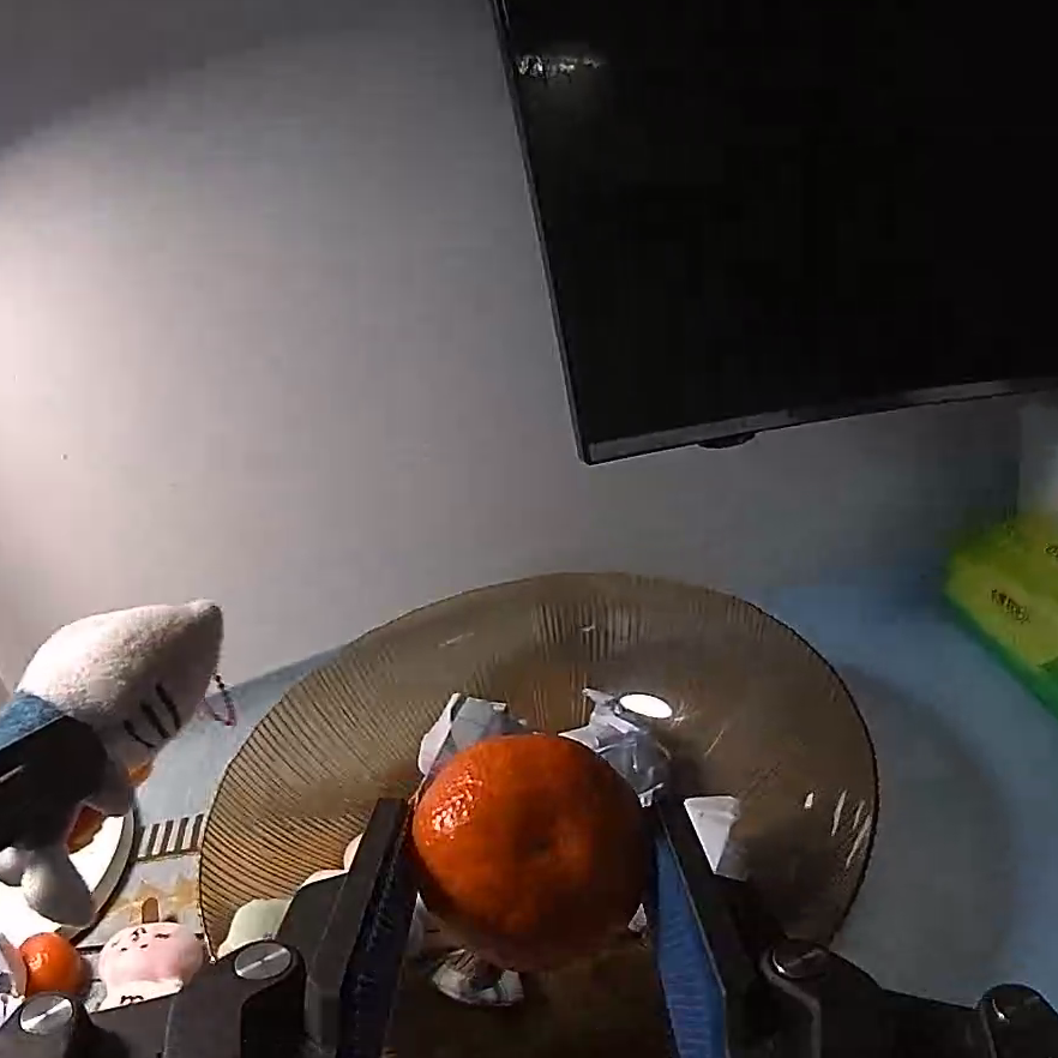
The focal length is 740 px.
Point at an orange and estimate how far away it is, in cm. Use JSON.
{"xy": [528, 833], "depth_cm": 10.4}
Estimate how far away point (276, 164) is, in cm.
29.0
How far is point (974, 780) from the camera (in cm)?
31.1
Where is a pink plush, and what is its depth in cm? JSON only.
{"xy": [149, 957], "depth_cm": 28.3}
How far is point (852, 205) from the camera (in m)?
0.233
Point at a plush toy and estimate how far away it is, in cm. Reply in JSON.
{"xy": [128, 671], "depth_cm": 15.6}
